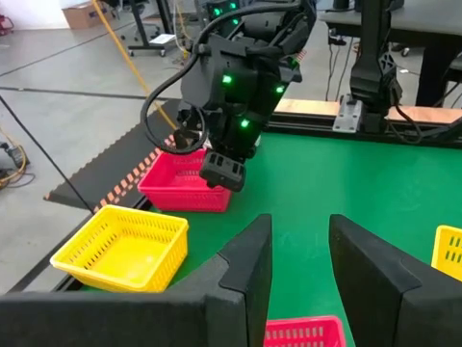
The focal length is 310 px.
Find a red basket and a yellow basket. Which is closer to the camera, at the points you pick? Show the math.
Red basket: pixel (179, 167), depth ≈ 60.3 cm
Yellow basket: pixel (124, 253), depth ≈ 46.9 cm
Compare the depths: 46.9 < 60.3
Answer: yellow basket
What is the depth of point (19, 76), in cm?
396.5
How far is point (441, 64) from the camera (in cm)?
81.6
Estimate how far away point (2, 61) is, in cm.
441.3
